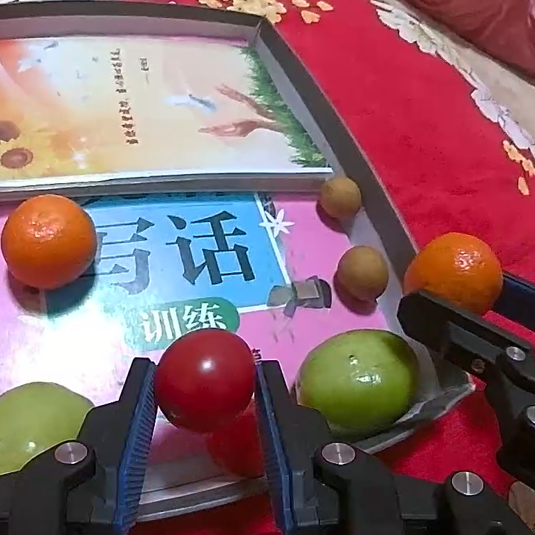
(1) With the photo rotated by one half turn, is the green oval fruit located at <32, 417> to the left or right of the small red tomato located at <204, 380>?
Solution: right
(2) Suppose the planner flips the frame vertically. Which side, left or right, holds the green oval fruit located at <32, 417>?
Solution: left
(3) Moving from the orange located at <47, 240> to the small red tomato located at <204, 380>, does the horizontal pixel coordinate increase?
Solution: yes
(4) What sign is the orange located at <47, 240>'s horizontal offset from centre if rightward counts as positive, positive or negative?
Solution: negative
